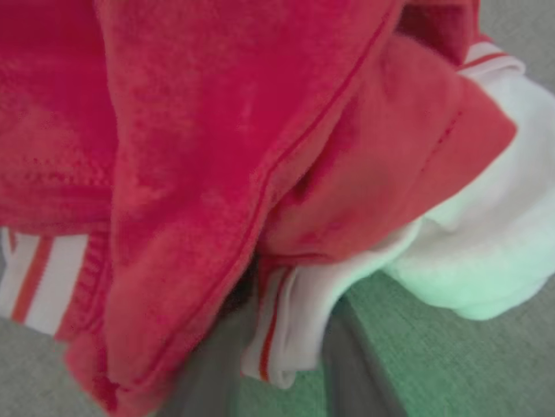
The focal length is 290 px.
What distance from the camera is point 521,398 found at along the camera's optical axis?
0.339 feet

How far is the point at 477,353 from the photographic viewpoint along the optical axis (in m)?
0.105

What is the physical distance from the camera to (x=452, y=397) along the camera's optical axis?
0.331 feet

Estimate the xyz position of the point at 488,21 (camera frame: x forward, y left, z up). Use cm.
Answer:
(15.4, -11.7, 10.3)

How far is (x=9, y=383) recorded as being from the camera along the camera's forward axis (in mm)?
92

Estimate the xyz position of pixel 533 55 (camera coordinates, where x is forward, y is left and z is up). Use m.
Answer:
(0.153, -0.142, 0.085)

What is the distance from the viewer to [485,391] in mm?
102

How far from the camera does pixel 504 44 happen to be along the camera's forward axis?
0.494 ft

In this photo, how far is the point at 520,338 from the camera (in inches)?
4.27

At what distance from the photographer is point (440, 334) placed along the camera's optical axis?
106 mm

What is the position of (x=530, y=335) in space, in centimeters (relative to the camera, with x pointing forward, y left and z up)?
(10.9, -9.9, -4.9)

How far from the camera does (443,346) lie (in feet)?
0.345

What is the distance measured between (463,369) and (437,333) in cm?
1.5
